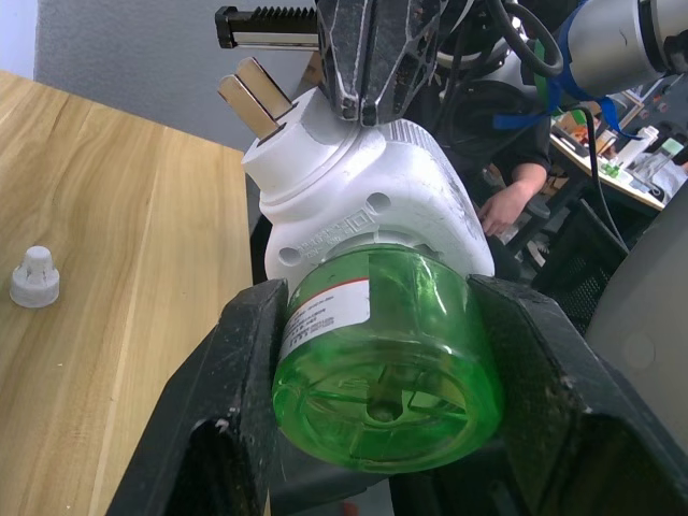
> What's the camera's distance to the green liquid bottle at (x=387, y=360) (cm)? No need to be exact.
roughly 7 centimeters
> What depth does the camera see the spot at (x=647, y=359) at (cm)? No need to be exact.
roughly 21 centimeters
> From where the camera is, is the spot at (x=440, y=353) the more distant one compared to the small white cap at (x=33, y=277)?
no
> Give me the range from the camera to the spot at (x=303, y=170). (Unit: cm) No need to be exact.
roughly 10 centimeters
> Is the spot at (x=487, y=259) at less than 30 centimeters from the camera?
yes
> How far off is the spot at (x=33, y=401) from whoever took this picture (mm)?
roughly 244 millimeters
